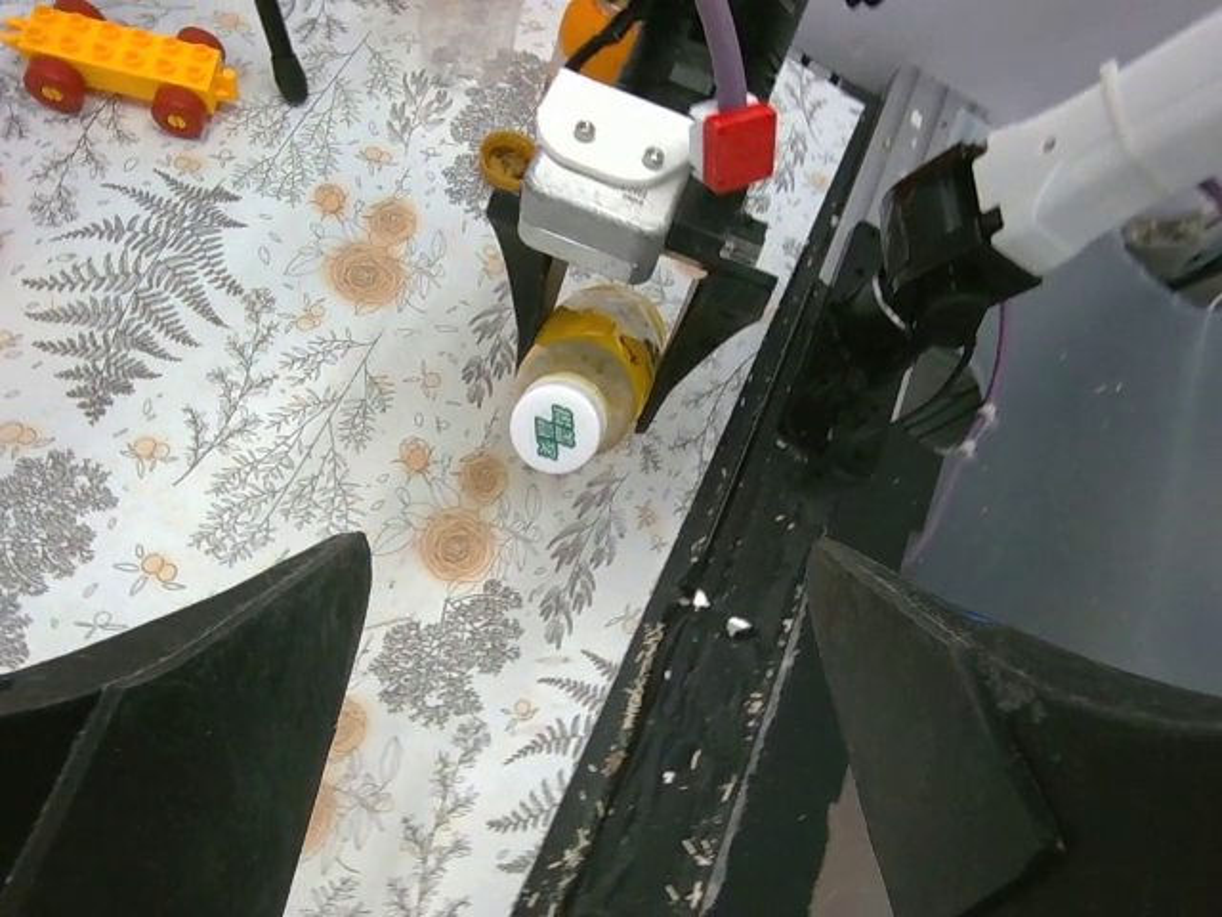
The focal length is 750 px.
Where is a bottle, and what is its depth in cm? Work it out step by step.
Location: (613, 348)
Endpoints: (530, 352), (642, 408)
Span in pixels = √((642 - 530)² + (408 - 352)²) = 125 px
Physical span ≈ 5.0 cm
Distance from the camera = focal length × physical span / span in pixels = 750 × 5.0 / 125 = 30.0 cm
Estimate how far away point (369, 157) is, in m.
0.47
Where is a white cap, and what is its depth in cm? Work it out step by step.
Location: (558, 425)
Endpoints: (558, 375), (558, 472)
Span in pixels = 472 - 375 = 97 px
Physical span ≈ 3.1 cm
Distance from the camera = focal length × physical span / span in pixels = 750 × 3.1 / 97 = 24.0 cm
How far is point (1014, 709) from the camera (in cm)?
7.7
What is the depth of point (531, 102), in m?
0.52
